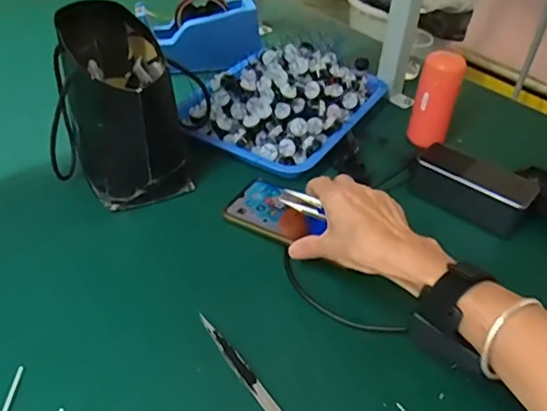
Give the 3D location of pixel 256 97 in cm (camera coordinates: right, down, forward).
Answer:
(-2.2, -14.0, 67.0)

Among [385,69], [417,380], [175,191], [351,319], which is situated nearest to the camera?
[417,380]

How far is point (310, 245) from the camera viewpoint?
0.487 meters

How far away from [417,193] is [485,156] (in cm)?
32.0

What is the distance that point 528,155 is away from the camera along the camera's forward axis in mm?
842

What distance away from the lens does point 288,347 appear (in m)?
0.461

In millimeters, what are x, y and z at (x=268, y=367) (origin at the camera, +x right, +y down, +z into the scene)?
(-4, 139, 443)

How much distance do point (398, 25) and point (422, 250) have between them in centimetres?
44.3

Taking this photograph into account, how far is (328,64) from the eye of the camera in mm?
721

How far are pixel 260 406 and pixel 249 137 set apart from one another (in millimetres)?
344

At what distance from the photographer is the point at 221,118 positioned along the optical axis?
66.2cm

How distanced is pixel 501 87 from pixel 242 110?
76.20 inches

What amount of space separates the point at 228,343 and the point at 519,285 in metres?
0.347

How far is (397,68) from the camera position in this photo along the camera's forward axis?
77.5 cm

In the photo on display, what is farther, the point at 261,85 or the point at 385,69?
the point at 385,69

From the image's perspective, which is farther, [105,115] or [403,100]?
[403,100]

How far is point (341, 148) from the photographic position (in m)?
0.665

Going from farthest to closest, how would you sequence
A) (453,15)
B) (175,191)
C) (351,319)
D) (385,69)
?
(453,15), (385,69), (175,191), (351,319)

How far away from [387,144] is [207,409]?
0.415m

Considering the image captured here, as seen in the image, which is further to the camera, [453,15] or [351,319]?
[453,15]

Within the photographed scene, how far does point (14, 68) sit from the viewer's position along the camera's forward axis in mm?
1382

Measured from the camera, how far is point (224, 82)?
705mm

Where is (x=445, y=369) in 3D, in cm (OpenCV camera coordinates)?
(14.5, 13.8, 43.6)
